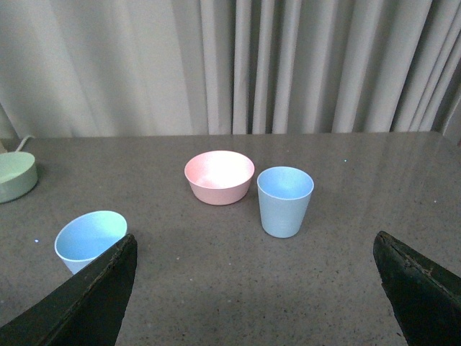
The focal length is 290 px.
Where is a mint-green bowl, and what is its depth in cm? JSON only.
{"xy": [23, 166], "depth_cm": 56.6}
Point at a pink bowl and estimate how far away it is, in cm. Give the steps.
Location: (218, 174)
Endpoints: (186, 178), (251, 178)
Span in pixels = 251 - 186 = 65 px
True span ≈ 11.3 cm
Depth = focal length * true span / span in pixels = 290 * 11.3 / 65 = 50.4 cm
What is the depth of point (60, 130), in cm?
73.7
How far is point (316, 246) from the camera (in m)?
0.410
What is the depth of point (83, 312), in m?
0.068
